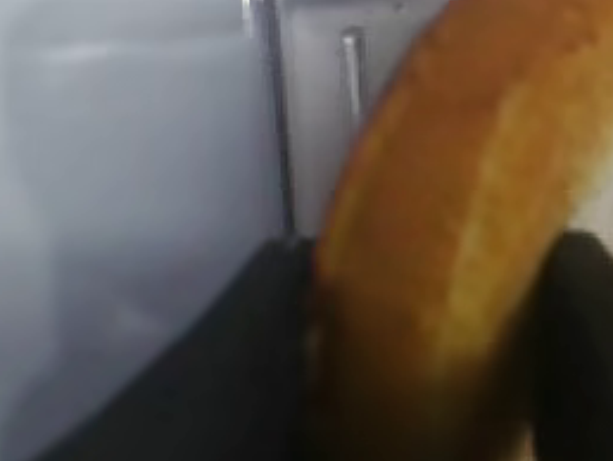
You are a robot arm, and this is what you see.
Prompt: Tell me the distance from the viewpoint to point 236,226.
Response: approximately 18.0 cm

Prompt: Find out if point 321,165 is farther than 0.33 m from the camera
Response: nope

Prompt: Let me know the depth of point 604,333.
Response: approximately 9.5 cm

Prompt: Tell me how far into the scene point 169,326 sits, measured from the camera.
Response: approximately 18.1 cm

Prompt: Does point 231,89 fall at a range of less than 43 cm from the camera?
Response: yep

